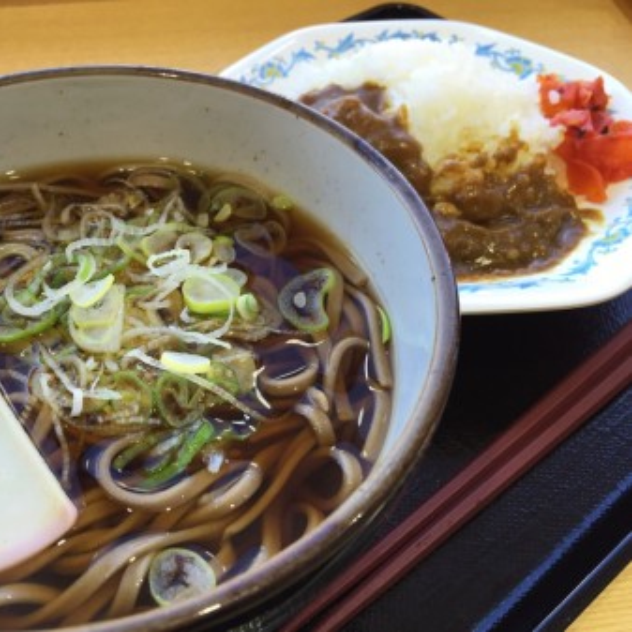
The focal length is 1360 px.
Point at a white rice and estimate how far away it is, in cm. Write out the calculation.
Location: (445, 94)
Edge pixels: (327, 60), (559, 130)
Size in pixels = sqrt((559 - 327)^2 + (130 - 60)^2) = 242 px
Actual size ≈ 8.5 cm
Distance from the camera = focal length * actual size / size in pixels = 1360 * 8.5 / 242 = 47.8 cm
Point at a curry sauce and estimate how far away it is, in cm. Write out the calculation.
Location: (469, 188)
Edge pixels: (316, 90), (567, 252)
Size in pixels = sqrt((567 - 316)^2 + (252 - 90)^2) = 299 px
Actual size ≈ 10.0 cm
Distance from the camera = focal length * actual size / size in pixels = 1360 * 10.0 / 299 = 45.5 cm
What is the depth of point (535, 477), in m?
0.371
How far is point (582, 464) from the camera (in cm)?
37.4
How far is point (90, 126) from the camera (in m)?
0.390
